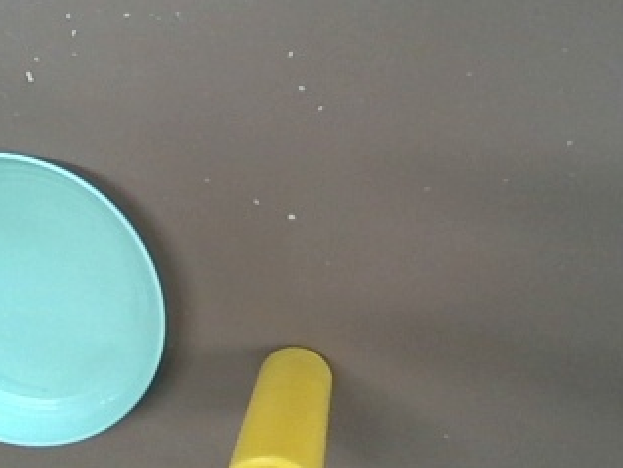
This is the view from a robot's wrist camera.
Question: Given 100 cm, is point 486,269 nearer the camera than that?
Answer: yes

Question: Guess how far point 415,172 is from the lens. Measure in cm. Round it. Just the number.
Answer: 45

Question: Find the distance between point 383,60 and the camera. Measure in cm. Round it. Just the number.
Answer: 43

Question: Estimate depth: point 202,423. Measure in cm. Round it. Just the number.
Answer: 51

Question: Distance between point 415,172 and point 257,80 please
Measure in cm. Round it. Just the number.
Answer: 10

